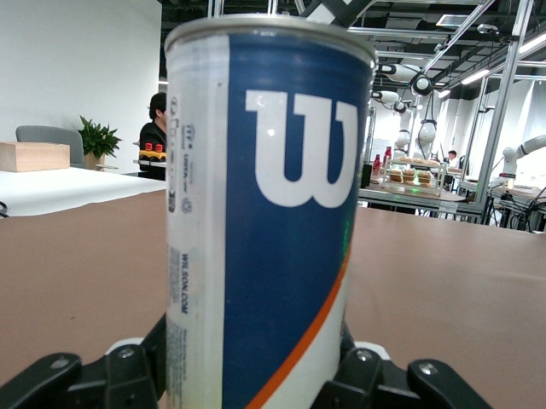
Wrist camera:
Prompt: What's the horizontal offset of the tall round can at (268,94) from the tool tip in this view?
Response: Right: 0.9 centimetres

